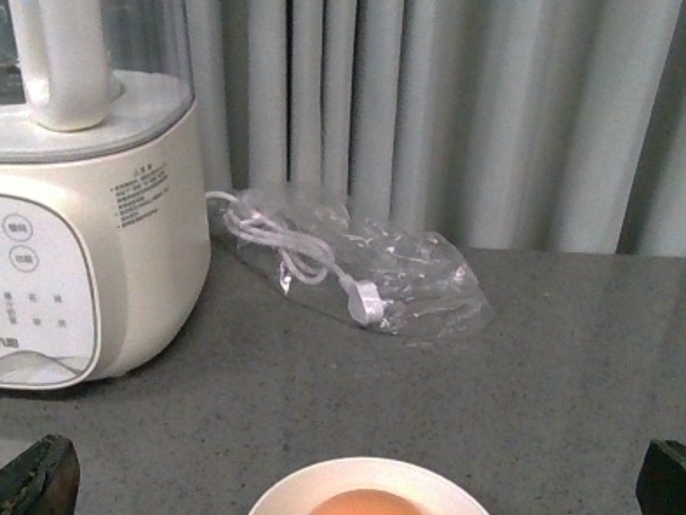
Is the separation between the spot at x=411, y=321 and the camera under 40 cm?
No.

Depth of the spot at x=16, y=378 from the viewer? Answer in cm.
Roughly 41.0 cm.

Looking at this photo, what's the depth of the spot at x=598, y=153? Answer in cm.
Roughly 65.1 cm.

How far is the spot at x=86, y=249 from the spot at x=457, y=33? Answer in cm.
Roughly 37.8 cm.

